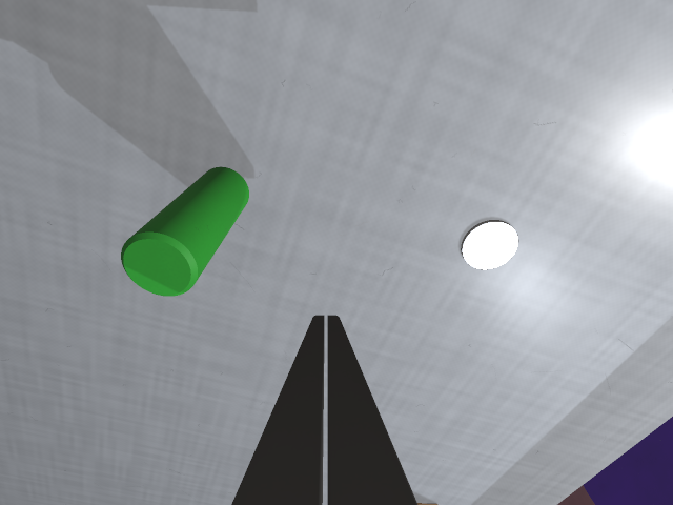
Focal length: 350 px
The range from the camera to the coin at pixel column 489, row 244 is 6.4 inches.
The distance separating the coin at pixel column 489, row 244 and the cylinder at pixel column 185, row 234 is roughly 5.1 inches.
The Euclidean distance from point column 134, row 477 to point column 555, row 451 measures 12.3 inches.
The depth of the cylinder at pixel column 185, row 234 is 3.9 inches.
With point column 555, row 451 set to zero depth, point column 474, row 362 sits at -1.6 inches.
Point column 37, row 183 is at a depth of 6.1 inches.
